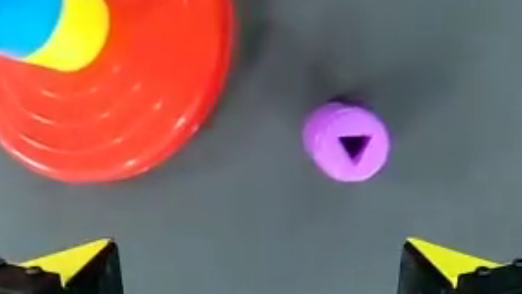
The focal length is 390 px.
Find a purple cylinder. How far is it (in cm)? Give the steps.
Pixel: (345, 139)
Opposite edges: (319, 168), (374, 113)
Apparent span = √((374 − 319)² + (168 − 113)²) = 78 px
Actual span ≈ 3.4 cm
Distance from the camera = focal length × actual span / apparent span = 390 × 3.4 / 78 = 17.0 cm
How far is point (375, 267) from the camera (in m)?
0.216
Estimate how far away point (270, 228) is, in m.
0.216
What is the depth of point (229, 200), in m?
0.216
